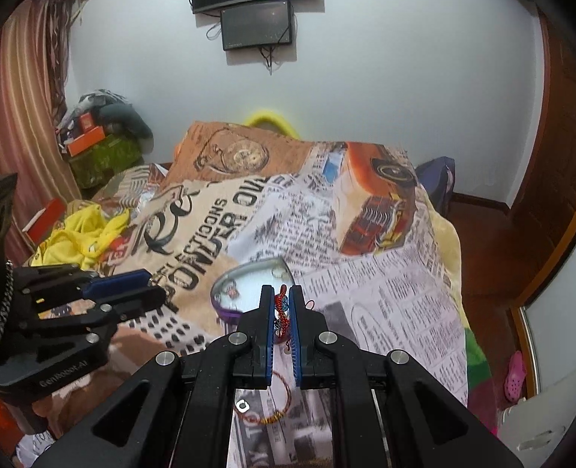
Operator: Which of the two, the point seen at 246,284 or the spot at 254,96, is further from the camera?
Robot: the spot at 254,96
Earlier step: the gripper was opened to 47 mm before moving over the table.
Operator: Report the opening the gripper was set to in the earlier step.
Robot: The gripper was opened to 47 mm.
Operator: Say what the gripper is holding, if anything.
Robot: Nothing that can be seen.
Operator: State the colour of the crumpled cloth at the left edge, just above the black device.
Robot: The crumpled cloth is yellow.
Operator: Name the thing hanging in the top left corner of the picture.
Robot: It is a curtain.
